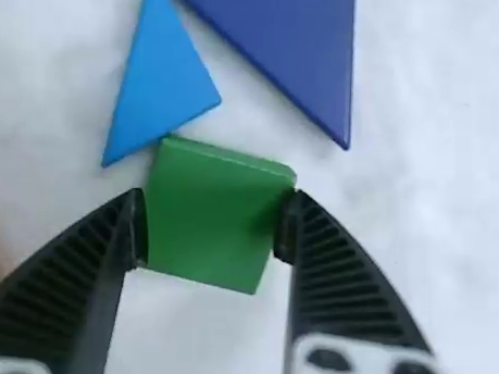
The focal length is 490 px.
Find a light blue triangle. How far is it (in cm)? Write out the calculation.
Pixel: (160, 77)
Edge pixels: (125, 69), (218, 93)
Apparent size = sqrt((218 - 125)^2 + (93 - 69)^2) = 96 px
Actual size: about 2.3 cm
Depth = focal length * actual size / apparent size = 490 * 2.3 / 96 = 11.7 cm
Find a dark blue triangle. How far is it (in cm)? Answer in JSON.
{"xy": [285, 16], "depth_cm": 11.3}
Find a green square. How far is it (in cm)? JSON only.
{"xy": [209, 242], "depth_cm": 12.8}
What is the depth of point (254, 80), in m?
0.12
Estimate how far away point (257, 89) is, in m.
0.12
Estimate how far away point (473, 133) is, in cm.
12.3
